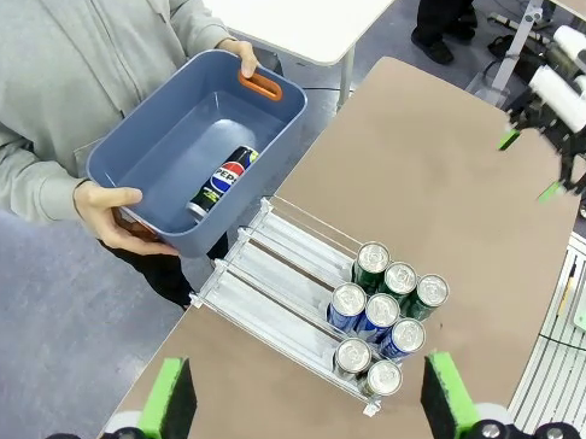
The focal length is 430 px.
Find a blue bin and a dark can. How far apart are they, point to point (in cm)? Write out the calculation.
Blue bin: at (166, 147), depth: about 64.1 cm
Dark can: at (239, 162), depth: about 61.1 cm
Difference in the image plane: about 12.4 cm
Depth difference = 64.1 - 61.1 = 3.0 cm
Total distance = sqrt(difference in the image plane^2 + depth difference^2) = sqrt(12.4^2 + 3.0^2) = 12.8 cm
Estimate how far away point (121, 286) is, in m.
1.698
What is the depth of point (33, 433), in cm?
139.8
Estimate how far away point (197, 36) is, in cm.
69.0
